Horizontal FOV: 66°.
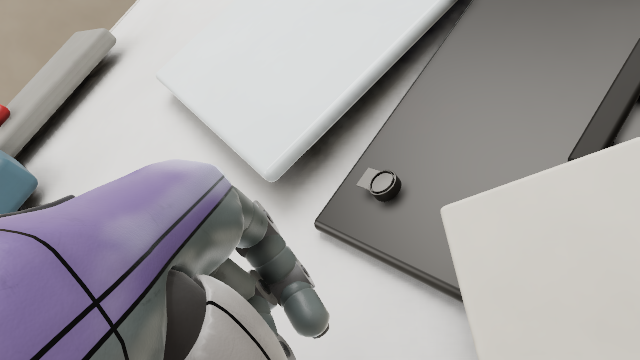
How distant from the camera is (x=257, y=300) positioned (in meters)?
0.169

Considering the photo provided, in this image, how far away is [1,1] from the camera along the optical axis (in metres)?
2.796

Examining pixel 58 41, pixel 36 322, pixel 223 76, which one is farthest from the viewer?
pixel 58 41

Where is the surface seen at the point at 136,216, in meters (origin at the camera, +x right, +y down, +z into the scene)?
(-0.033, 0.007, 0.089)

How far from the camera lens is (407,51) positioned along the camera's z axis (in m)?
0.380

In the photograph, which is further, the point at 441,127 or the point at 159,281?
the point at 441,127

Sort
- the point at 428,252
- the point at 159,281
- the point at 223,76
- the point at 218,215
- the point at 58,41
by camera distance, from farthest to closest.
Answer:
the point at 58,41, the point at 223,76, the point at 428,252, the point at 218,215, the point at 159,281

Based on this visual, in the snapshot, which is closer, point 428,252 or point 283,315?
point 428,252

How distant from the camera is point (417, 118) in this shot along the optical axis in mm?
312

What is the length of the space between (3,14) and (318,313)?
3344 mm

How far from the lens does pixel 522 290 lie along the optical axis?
0.190m

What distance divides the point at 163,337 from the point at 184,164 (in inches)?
2.30

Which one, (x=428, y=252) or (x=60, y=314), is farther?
(x=428, y=252)

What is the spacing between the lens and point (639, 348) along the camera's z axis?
16.3 centimetres

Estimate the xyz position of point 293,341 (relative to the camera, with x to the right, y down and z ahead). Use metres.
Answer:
(-0.015, 0.090, 0.276)

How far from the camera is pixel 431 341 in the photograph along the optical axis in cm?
23.0

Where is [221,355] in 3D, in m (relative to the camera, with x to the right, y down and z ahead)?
(-0.017, 0.030, 0.085)

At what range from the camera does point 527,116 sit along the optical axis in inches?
10.36

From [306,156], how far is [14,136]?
628mm

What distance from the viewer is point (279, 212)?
35.2cm

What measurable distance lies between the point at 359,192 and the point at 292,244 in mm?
59

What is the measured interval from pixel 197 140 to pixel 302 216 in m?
0.207

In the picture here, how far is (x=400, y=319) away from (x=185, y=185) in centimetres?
16.6
